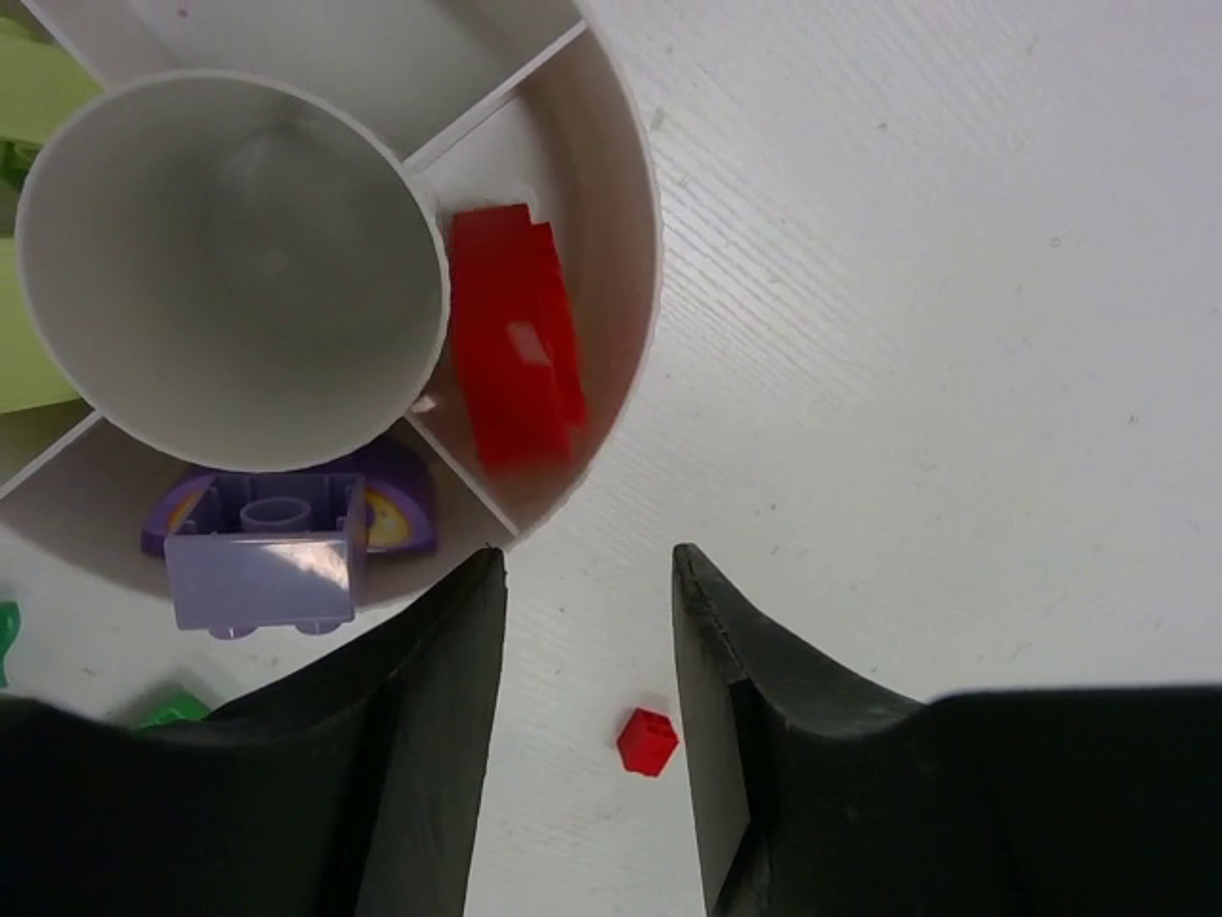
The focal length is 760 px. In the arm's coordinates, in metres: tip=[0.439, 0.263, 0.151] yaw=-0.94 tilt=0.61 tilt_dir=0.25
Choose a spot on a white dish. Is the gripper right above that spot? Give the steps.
White dish: pixel (629, 266)
Spot straight below the gripper: (515, 418)
Error right in the picture ≈ 0.018 m
Error up in the picture ≈ 0.054 m
Picture right, in the arm's axes = (cos(yaw), sin(yaw)) = (cos(-0.94), sin(-0.94)) = (0.590, -0.808)
Picture up, in the arm's axes = (-sin(yaw), cos(yaw)) = (0.808, 0.590)
Move = error right · picture right + error up · picture up = 0.018 · (0.590, -0.808) + 0.054 · (0.808, 0.590) = (0.054, 0.017) m
Goal = tip + move = (0.439, 0.263) + (0.054, 0.017) = (0.493, 0.280) m
Length of the move = √(0.054² + 0.017²) = 0.057 m
Lined up (within 0.02 m)? 0.057 ≥ 0.02, so no
